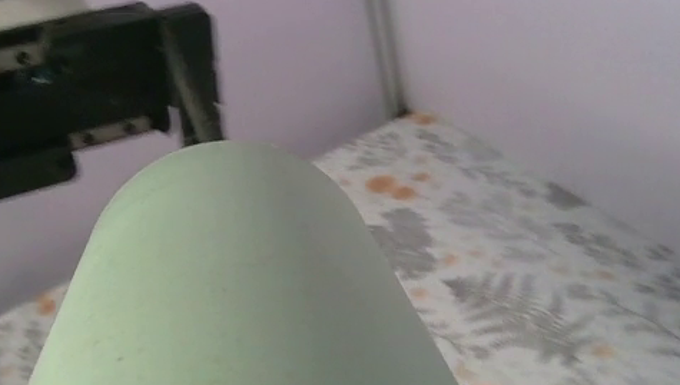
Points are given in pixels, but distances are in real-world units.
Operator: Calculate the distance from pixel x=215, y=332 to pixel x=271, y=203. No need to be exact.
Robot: 4 centimeters
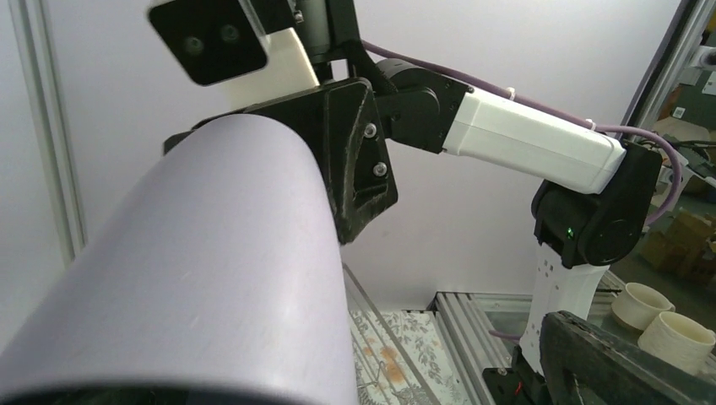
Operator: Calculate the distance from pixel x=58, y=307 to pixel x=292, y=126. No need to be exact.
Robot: 13 centimeters
